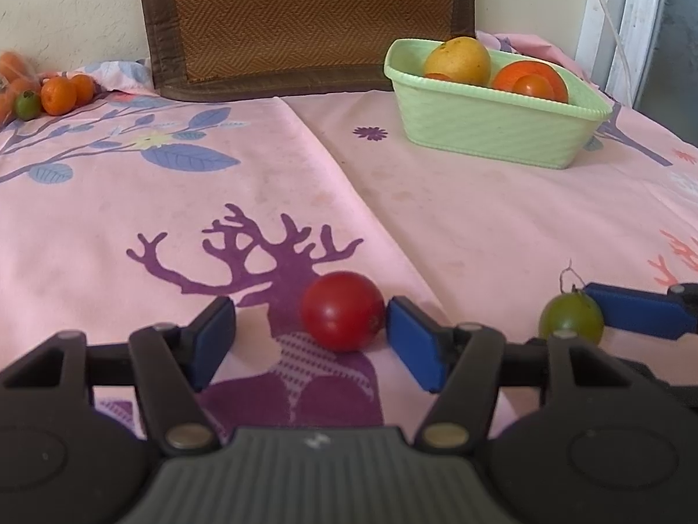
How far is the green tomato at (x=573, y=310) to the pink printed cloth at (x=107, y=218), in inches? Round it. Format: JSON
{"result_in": 9}

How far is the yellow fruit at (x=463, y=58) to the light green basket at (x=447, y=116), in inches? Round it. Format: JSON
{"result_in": 4}

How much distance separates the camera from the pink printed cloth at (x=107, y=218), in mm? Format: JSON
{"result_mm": 215}

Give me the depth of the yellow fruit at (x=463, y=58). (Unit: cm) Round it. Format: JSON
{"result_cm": 35}

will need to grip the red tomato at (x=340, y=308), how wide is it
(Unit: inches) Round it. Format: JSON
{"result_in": 1}

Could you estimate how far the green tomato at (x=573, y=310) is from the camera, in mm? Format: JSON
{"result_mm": 144}

